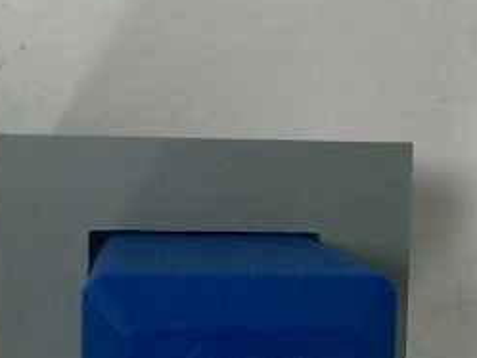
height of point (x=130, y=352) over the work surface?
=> ~13.5 cm
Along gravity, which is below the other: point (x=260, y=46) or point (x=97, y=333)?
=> Point (x=260, y=46)
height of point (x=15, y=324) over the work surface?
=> ~7.2 cm
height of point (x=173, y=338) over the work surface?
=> ~13.5 cm
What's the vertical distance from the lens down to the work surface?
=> ~23.7 cm
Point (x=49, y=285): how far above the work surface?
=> ~7.3 cm
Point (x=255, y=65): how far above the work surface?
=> ~0.0 cm
